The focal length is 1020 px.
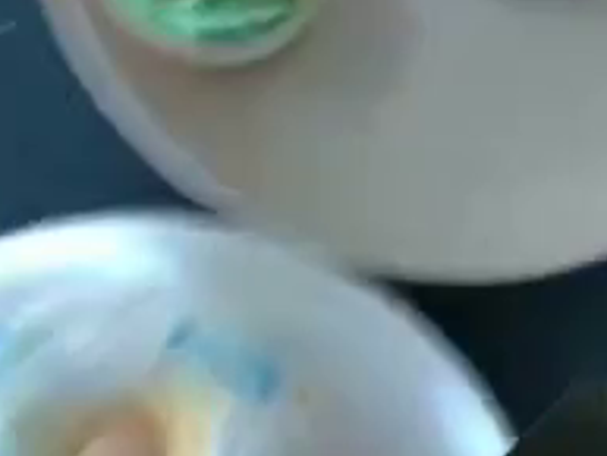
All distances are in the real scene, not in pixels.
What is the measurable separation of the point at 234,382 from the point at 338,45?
87 millimetres

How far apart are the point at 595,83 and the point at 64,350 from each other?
137 mm

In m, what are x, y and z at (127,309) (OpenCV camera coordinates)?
(-0.037, 0.018, 0.244)

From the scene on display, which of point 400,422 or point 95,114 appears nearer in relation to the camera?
point 400,422

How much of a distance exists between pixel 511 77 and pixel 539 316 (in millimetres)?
61

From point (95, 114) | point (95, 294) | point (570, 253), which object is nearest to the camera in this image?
point (570, 253)

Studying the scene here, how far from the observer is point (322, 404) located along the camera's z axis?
0.249 metres

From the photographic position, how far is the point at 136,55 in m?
0.256

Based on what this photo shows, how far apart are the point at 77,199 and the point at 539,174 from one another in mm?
117

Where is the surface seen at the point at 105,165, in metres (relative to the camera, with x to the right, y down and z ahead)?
(-0.048, -0.016, 0.280)

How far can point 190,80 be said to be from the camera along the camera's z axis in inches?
10.24

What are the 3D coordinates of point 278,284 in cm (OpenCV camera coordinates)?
(-0.5, 1.3, 24.8)

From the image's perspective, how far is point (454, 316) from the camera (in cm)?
26.0

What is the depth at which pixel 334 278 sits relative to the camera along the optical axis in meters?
0.243

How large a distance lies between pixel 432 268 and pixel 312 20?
0.073 meters

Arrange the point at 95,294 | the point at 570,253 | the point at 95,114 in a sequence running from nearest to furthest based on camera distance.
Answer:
the point at 570,253, the point at 95,294, the point at 95,114

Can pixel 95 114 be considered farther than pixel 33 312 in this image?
Yes

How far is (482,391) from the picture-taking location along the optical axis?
25.8 centimetres

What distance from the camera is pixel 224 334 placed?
0.801ft

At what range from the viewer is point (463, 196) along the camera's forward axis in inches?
9.72

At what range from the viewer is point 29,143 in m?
0.285

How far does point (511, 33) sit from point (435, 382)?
0.090 metres
